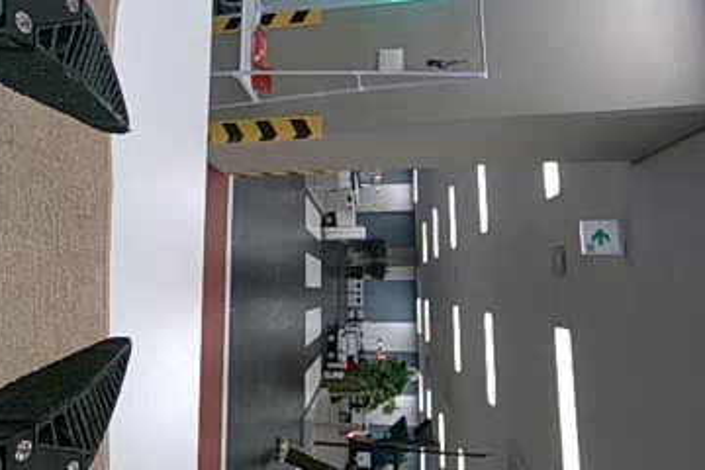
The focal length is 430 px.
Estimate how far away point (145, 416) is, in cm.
47.4
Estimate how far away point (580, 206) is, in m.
3.358
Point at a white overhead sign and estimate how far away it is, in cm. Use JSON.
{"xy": [600, 230], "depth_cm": 275.4}
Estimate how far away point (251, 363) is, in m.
3.829
